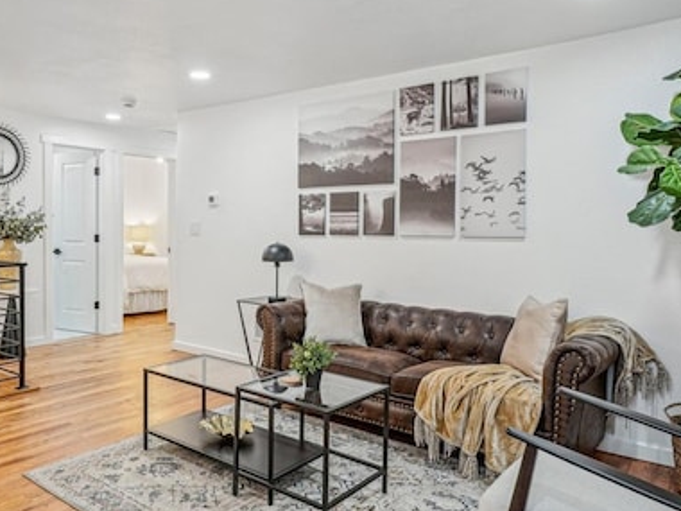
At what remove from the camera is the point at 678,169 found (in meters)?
2.81

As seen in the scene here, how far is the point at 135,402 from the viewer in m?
4.11

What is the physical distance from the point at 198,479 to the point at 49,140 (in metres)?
4.49

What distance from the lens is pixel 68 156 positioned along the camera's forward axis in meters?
6.44

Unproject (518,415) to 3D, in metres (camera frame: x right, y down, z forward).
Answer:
(0.86, 0.78, 3.03)

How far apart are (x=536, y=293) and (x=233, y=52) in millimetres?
2535

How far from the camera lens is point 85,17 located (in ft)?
9.56

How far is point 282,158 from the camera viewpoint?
4948 mm

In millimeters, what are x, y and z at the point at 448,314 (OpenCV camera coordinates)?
(706, 386, 3999)

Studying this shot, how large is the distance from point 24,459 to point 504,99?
370cm

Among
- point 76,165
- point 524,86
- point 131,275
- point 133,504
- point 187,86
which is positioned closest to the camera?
point 133,504

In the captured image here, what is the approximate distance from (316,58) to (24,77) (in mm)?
2408

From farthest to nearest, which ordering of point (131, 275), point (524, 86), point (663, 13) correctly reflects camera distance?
point (131, 275) → point (524, 86) → point (663, 13)

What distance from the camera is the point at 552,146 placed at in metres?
3.76

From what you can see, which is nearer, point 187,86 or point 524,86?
point 524,86

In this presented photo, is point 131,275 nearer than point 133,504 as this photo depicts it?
No

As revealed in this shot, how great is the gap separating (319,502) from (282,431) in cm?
93

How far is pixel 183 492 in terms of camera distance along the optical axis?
9.12 ft

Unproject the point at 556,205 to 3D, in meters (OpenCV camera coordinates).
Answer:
(1.33, -0.33, 3.77)

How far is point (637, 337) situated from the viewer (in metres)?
3.49

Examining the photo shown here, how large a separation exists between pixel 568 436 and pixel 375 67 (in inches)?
105

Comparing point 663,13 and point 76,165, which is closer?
point 663,13

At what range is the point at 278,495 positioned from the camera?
9.23 feet
